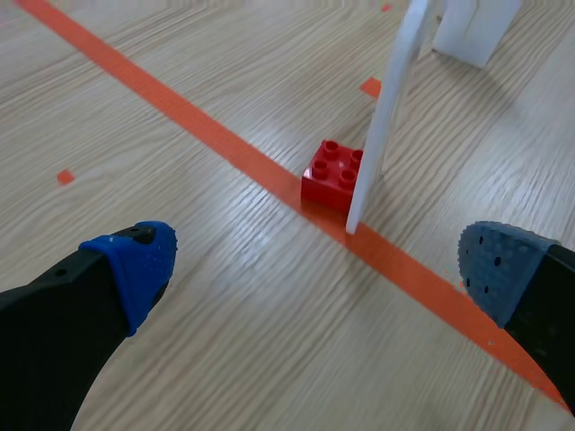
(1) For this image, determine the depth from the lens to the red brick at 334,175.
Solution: Roughly 196 mm
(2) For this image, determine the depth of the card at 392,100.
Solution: Roughly 131 mm
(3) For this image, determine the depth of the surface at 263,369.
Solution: Roughly 159 mm
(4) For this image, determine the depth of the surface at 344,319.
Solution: Roughly 173 mm
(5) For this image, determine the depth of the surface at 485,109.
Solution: Roughly 260 mm
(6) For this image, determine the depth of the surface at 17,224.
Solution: Roughly 190 mm
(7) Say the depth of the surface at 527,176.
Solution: Roughly 229 mm
